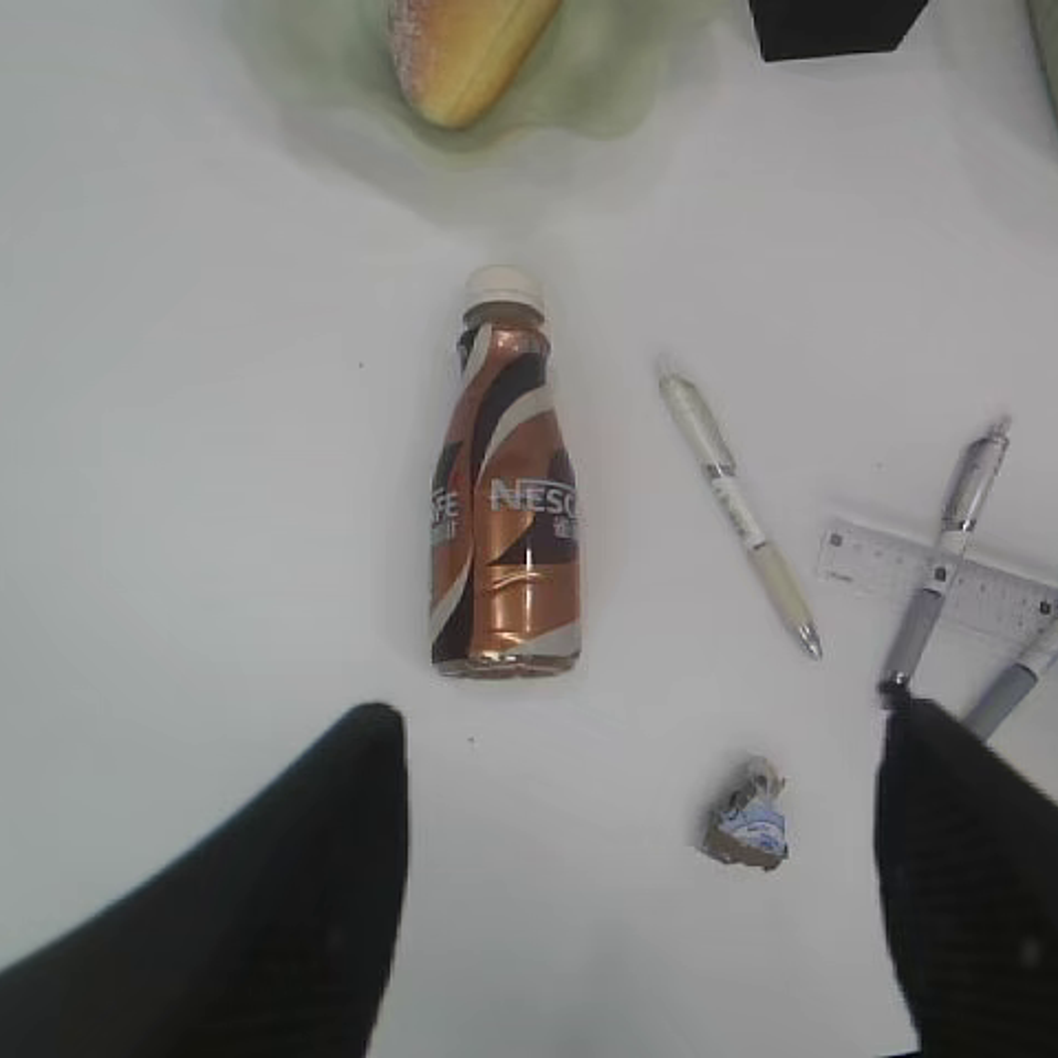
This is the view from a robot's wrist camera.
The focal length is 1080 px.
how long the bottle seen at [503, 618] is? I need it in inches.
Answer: 6.5 inches
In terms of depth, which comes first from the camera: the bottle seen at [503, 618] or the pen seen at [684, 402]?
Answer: The bottle
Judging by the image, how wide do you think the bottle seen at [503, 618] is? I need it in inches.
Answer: 2.1 inches
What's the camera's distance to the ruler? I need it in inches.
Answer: 19.2 inches
